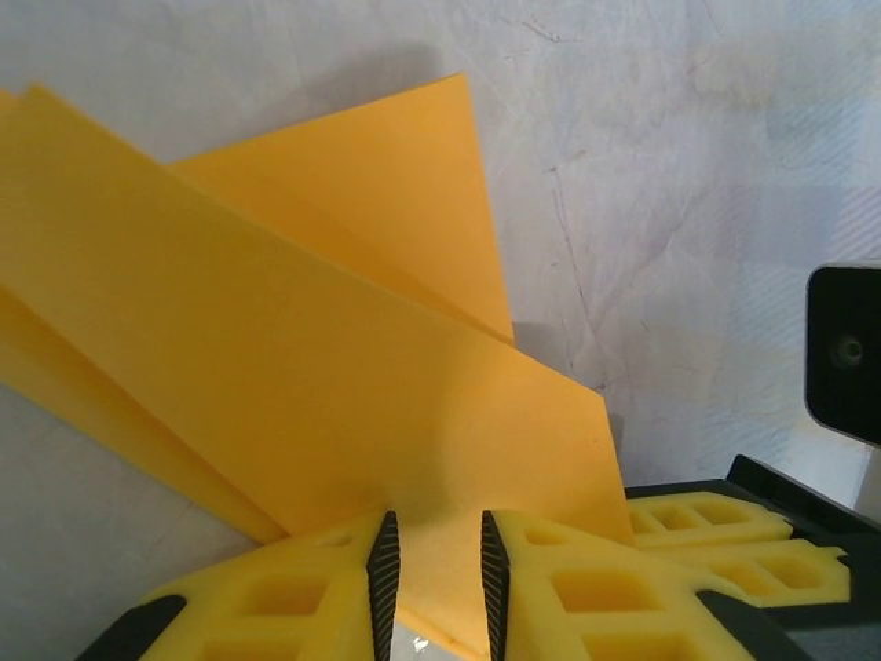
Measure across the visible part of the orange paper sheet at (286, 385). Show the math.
True size ≈ 3.2 cm
Edge pixels: (233, 483), (349, 273)
Apparent size = √((349 − 233)² + (483 − 273)²) = 240 px
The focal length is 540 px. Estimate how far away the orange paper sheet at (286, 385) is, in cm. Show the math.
Depth = focal length × true size ÷ apparent size = 540 × 3.2 ÷ 240 = 7.2 cm
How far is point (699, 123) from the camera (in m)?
0.147
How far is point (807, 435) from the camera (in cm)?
31.2
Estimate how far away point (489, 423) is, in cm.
9.5
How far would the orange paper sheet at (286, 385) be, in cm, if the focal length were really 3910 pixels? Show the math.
Depth = focal length × true size ÷ apparent size = 3910 × 3.2 ÷ 240 = 52.1 cm
